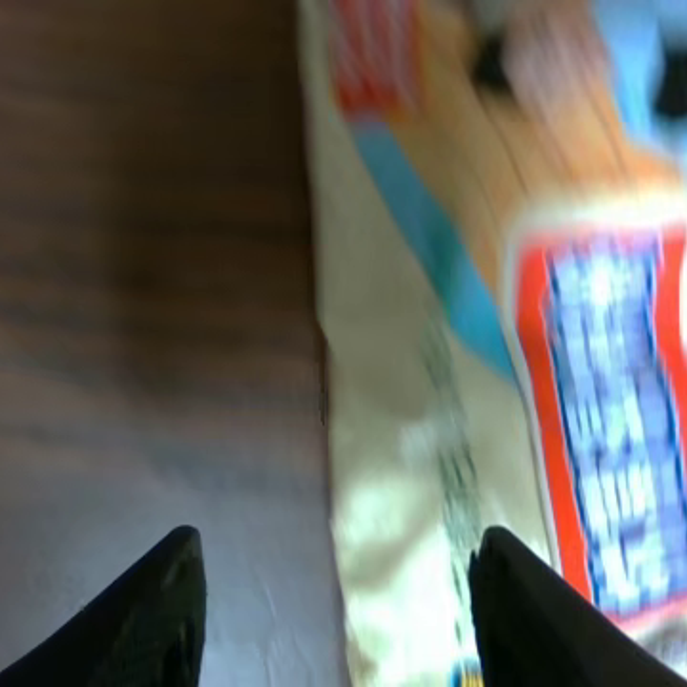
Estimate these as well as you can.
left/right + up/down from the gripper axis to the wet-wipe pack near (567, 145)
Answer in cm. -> right 4.5, up 5.4
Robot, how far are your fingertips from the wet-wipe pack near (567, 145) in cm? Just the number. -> 8.7
